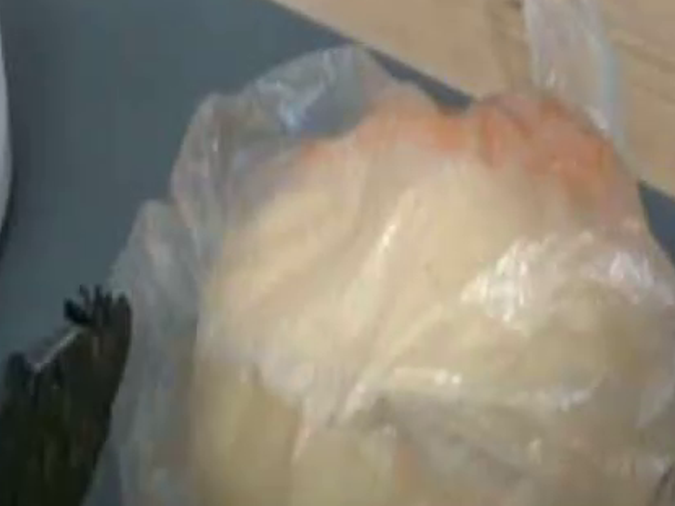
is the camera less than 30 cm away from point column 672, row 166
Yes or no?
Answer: yes
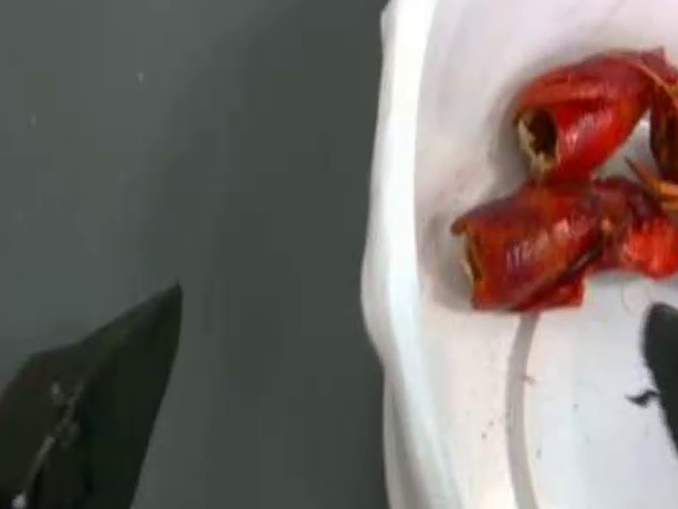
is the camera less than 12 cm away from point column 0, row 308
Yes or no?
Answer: no
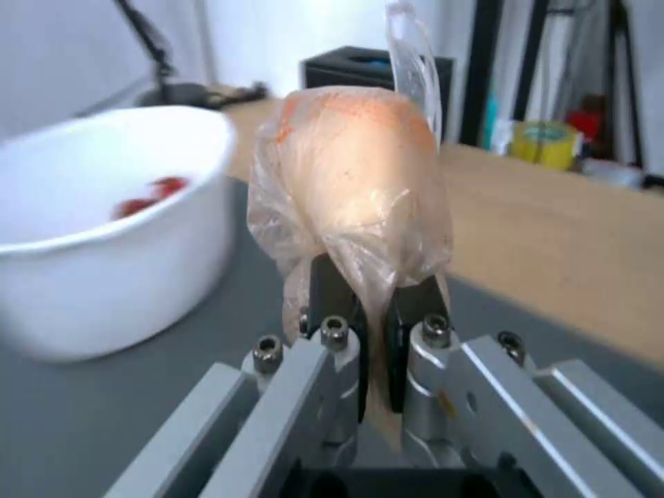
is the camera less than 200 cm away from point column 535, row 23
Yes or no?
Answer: yes
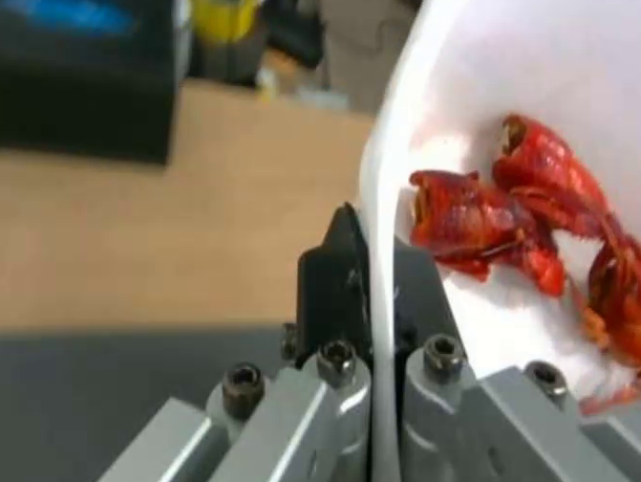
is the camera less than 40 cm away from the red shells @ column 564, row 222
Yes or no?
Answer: yes
